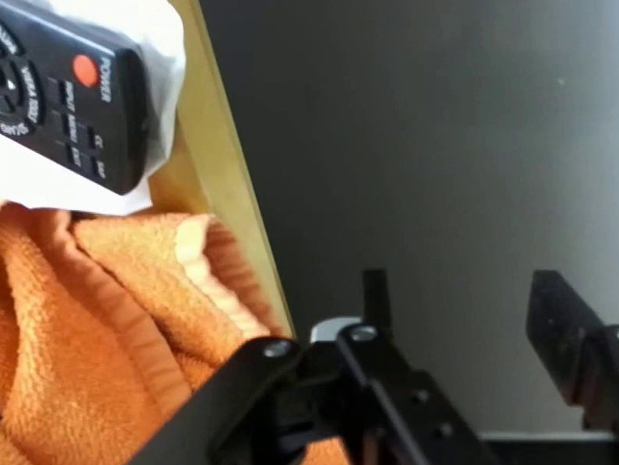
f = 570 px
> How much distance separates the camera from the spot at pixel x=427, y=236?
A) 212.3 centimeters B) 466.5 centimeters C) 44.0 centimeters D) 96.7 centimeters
C)
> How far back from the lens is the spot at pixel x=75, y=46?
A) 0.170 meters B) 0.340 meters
A)
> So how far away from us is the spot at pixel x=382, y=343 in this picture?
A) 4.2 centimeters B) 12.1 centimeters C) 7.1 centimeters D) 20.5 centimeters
B)
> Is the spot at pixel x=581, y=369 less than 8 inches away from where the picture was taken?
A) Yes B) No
A)
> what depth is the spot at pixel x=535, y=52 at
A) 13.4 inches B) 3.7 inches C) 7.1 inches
A)
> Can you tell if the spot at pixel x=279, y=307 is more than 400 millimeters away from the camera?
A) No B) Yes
A)
